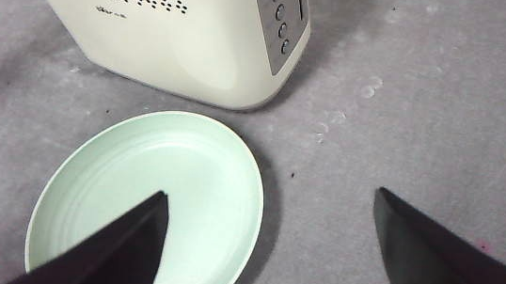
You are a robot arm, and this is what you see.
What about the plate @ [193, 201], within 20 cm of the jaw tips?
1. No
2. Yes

1

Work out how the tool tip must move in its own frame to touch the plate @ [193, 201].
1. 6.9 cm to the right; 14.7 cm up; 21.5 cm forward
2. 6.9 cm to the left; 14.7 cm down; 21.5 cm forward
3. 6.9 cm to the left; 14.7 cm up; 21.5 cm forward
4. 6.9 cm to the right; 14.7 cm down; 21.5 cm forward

2

